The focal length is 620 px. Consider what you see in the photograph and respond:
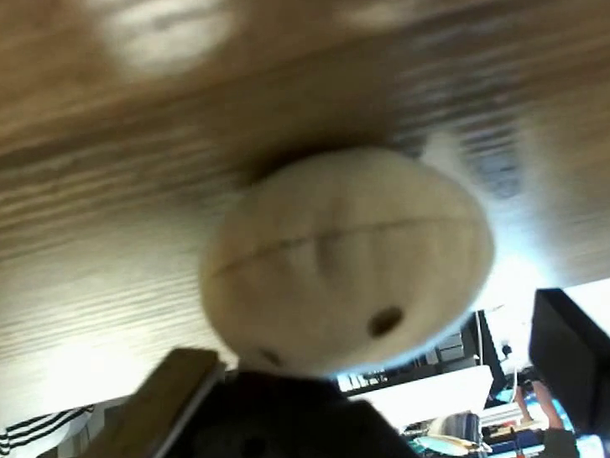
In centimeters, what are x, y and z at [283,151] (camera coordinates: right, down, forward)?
(-0.3, -1.3, 10.1)

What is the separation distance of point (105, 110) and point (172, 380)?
0.174 ft

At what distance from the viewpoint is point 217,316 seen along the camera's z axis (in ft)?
0.324

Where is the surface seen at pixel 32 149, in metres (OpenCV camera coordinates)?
(-0.039, -0.011, 0.090)

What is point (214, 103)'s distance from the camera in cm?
8.7

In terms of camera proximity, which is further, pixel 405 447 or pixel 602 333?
pixel 602 333

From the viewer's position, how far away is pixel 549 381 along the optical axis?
154mm

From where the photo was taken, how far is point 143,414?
105mm

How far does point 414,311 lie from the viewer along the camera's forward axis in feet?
0.289

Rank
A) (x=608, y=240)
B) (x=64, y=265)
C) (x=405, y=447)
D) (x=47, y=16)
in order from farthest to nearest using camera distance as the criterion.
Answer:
(x=608, y=240) > (x=64, y=265) > (x=405, y=447) > (x=47, y=16)

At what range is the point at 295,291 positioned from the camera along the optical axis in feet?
0.291

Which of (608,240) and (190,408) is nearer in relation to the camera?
(190,408)

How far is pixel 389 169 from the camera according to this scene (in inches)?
3.55

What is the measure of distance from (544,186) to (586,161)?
1.0 cm

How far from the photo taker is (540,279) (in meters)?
0.198

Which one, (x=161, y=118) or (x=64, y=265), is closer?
(x=161, y=118)

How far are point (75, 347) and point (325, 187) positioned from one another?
0.373ft

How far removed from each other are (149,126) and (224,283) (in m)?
0.025

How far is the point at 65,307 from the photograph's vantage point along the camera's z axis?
146mm

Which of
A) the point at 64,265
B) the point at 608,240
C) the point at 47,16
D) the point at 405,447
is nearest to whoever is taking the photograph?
the point at 47,16

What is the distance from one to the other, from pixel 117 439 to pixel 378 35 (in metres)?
0.073

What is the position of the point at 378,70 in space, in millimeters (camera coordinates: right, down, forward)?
(10, -22, 87)
